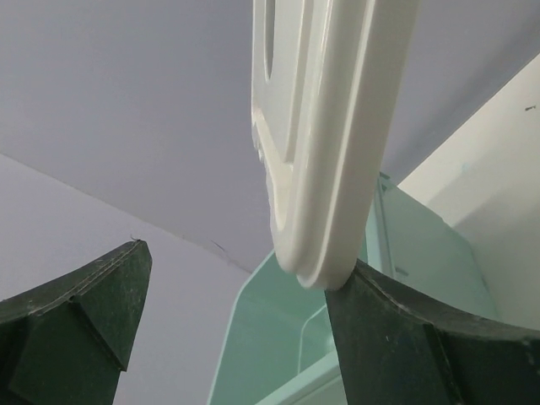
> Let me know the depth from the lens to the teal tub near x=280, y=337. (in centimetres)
Approximately 48.3 centimetres.
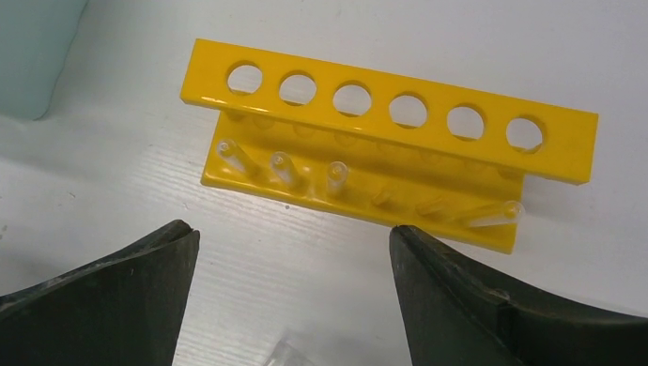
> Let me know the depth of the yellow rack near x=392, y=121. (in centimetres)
Approximately 22.5 centimetres.
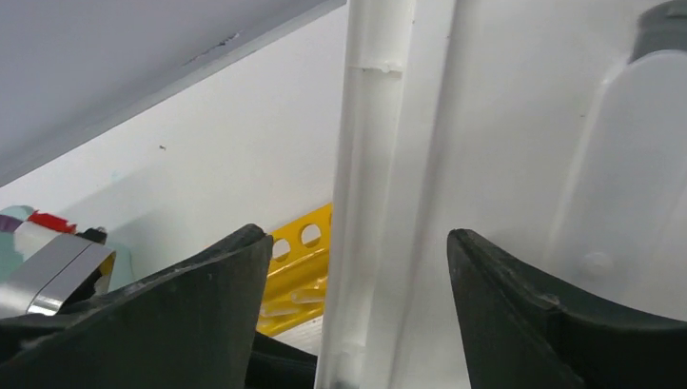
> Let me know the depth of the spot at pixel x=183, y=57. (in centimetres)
Approximately 58.4 centimetres.
